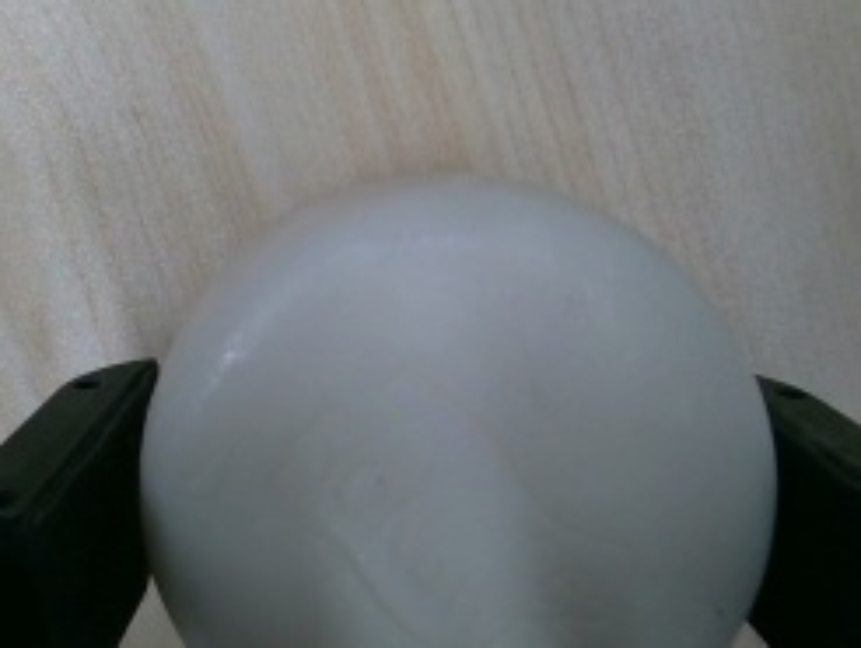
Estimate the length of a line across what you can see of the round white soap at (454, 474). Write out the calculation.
Physical size: about 5.8 cm
Endpoints: (145, 474), (771, 474)
Size in pixels = 771 - 145 = 626 px
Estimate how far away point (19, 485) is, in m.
0.067
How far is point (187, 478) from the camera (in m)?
0.067
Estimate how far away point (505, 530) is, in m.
0.065
